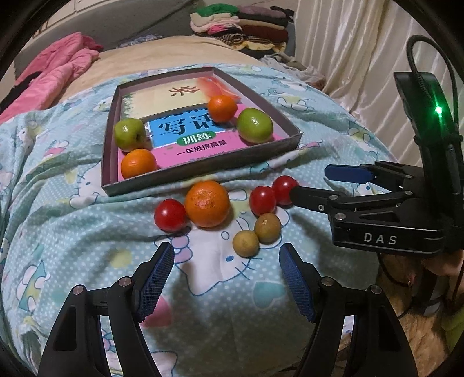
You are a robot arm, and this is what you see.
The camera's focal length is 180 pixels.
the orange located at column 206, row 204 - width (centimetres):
3.7
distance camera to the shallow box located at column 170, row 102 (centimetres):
25.1
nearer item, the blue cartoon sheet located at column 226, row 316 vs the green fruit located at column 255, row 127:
blue cartoon sheet
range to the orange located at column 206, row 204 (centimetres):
14.4
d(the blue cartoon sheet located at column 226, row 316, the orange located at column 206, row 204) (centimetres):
9.1
